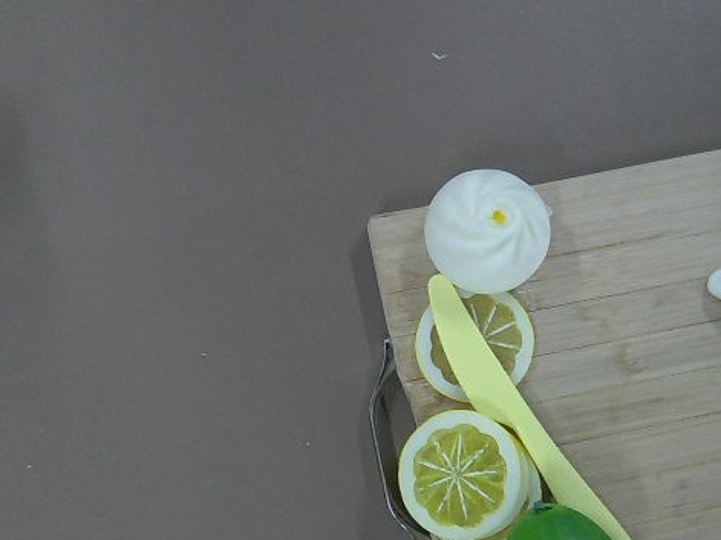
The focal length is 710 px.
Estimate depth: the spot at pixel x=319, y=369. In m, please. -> 0.364 meters.
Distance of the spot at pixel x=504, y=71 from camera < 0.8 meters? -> Yes.
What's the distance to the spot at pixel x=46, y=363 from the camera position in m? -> 0.363 meters.
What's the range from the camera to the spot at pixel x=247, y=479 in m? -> 0.355 meters.
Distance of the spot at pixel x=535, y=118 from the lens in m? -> 0.388 meters.
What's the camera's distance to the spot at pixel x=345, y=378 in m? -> 0.364 meters.
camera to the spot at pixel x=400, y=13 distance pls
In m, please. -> 0.396 meters.
